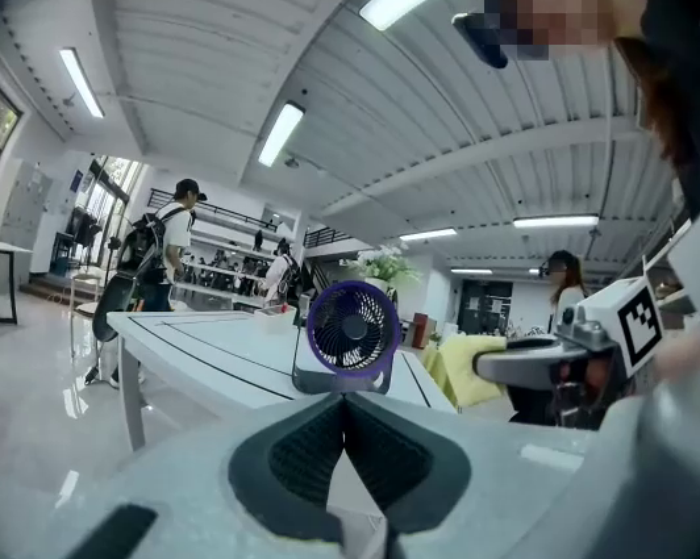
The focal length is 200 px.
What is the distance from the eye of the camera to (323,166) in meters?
2.886

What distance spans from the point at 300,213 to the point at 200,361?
4211mm

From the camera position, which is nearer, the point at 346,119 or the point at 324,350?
the point at 324,350

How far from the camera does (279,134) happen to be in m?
1.802

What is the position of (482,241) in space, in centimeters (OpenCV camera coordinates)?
(299.5, -90.2, 405.5)

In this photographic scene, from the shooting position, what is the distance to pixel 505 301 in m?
4.556

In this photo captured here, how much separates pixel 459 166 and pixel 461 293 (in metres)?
4.079

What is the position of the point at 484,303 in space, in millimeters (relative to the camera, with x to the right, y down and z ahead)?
(3682, 598, 4829)

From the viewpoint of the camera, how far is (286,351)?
0.468 metres

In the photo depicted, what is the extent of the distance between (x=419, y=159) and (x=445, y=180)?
56.7 cm

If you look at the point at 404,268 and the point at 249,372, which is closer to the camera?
the point at 249,372

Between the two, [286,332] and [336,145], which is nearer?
[286,332]

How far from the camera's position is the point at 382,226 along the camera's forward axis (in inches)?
186.61

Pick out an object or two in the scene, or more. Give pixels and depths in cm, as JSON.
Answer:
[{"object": "cloth", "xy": [469, 361], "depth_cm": 16.4}, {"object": "fan", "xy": [350, 333], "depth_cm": 29.4}]

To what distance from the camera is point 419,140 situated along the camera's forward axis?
6.650ft

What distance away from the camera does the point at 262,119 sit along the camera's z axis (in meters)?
1.801

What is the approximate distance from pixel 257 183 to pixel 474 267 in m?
5.556

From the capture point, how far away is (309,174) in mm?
3150
